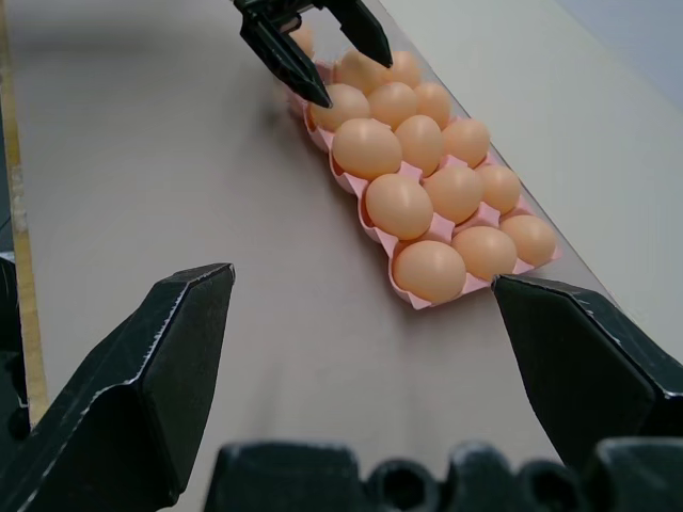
The estimated depth of pixel (264, 191) from the camera is 293 millimeters.
Of pixel (185, 426) and pixel (417, 185), the one with the larger depth is pixel (417, 185).
The camera is separated from pixel (390, 267) by 258 millimeters.
Seen from the camera, pixel (288, 139) lies at a depth of 332 millimeters.
The range from the camera to pixel (359, 288) is 267 millimeters.
